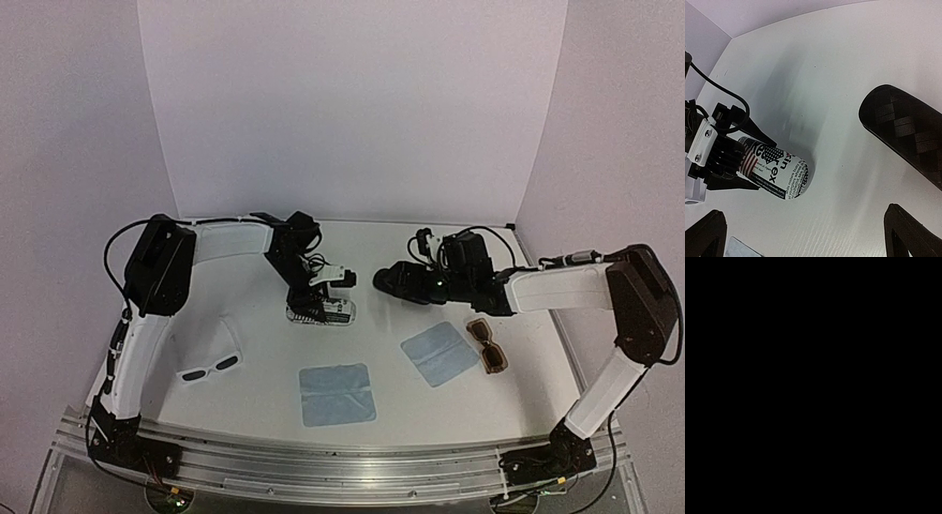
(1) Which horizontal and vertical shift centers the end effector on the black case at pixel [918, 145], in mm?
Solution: Right: 116 millimetres, then up: 4 millimetres
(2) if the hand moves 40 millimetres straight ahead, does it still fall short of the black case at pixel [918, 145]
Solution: Yes
